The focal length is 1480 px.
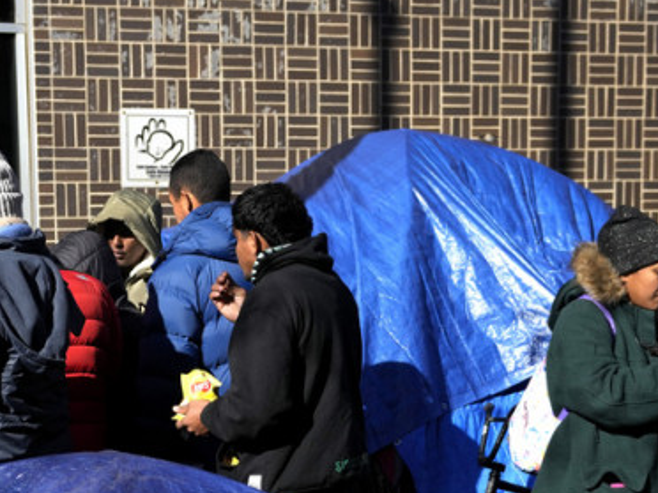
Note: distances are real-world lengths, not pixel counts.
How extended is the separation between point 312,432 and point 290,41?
5.42 meters

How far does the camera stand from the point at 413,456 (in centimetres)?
608

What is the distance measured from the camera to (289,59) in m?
9.62

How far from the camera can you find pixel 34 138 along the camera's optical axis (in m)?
9.29

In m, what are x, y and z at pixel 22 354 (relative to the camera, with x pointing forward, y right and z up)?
(4.12, -0.83, -0.30)

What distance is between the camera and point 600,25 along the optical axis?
10062 millimetres

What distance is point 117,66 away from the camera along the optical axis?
9.36 m

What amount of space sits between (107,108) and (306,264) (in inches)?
196

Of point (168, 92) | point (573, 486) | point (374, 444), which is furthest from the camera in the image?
point (168, 92)

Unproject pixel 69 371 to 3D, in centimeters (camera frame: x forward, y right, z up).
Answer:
(497, -84, -41)

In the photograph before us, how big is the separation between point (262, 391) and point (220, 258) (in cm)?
147

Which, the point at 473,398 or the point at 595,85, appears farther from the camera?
the point at 595,85

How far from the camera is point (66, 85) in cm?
930

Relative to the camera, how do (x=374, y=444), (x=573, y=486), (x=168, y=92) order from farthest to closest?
(x=168, y=92)
(x=374, y=444)
(x=573, y=486)

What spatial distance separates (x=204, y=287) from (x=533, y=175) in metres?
1.79

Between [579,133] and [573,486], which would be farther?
[579,133]

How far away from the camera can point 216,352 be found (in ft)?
18.6

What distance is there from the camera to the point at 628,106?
10.2 metres

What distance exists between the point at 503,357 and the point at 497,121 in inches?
164

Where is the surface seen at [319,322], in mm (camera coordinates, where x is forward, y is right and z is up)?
(4490, -29, -229)

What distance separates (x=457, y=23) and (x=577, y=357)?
588cm

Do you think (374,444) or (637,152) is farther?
(637,152)

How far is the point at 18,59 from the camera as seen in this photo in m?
9.37
